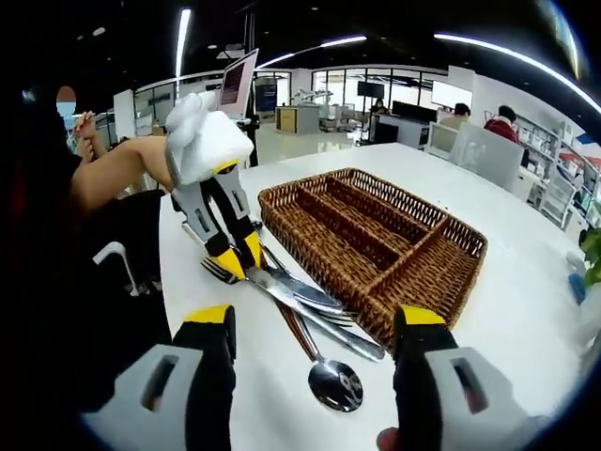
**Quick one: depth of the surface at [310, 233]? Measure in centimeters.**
33.0 cm

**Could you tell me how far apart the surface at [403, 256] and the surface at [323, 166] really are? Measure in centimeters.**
44.5 cm

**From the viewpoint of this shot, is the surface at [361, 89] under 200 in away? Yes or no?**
Yes

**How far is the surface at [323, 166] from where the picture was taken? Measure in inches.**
23.9 in

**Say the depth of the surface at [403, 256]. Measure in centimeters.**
22.2 cm

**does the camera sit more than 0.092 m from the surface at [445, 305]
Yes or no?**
Yes

